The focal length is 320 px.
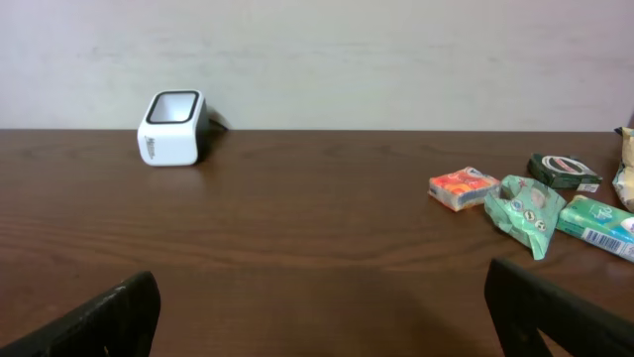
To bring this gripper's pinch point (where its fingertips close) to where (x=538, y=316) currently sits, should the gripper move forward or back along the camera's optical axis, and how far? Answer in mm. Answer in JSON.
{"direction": "back", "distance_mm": 24}

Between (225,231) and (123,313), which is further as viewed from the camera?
(225,231)

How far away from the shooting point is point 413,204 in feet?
1.355

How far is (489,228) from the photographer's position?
1.216ft

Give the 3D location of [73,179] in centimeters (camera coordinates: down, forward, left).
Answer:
(0.4, 47.3, 35.7)

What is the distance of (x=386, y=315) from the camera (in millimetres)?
276

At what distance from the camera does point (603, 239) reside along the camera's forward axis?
330mm

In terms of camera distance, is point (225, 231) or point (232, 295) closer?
point (232, 295)

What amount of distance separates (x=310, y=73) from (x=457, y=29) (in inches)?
9.69

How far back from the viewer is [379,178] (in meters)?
0.467

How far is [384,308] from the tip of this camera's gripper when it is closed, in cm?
21.3

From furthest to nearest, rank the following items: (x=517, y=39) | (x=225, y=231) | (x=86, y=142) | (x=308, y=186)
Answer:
1. (x=86, y=142)
2. (x=517, y=39)
3. (x=308, y=186)
4. (x=225, y=231)

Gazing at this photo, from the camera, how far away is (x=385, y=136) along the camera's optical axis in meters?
0.592

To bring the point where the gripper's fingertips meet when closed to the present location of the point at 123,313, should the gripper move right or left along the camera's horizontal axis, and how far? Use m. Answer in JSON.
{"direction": "left", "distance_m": 0.044}

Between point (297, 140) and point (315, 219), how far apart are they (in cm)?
22.7

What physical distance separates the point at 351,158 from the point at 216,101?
0.871 ft

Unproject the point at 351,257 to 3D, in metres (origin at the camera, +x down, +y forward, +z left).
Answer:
(0.083, 0.335, -0.039)

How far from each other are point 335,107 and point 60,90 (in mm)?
504

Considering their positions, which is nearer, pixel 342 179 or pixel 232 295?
pixel 232 295

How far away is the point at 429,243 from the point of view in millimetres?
351

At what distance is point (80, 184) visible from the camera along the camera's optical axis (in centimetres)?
46.2

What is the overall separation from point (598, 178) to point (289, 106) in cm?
47.0

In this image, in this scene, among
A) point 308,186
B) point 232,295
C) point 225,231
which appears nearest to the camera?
point 232,295

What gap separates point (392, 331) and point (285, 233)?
0.514 ft

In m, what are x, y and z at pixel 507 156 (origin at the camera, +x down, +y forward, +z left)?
(-0.034, 0.521, -0.315)

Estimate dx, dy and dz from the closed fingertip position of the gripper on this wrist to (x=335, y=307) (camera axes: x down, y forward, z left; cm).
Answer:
(8.1, 18.9, -1.9)

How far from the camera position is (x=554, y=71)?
21.49 inches
